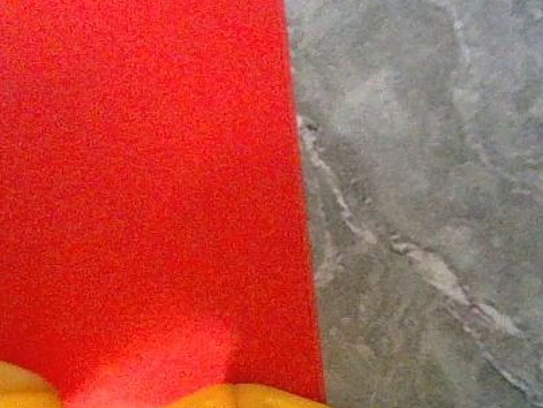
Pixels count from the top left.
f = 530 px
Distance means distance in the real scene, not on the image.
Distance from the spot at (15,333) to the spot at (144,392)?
38 millimeters
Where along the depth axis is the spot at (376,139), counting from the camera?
63 millimeters
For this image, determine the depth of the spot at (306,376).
82 millimeters
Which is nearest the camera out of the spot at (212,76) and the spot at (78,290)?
the spot at (212,76)
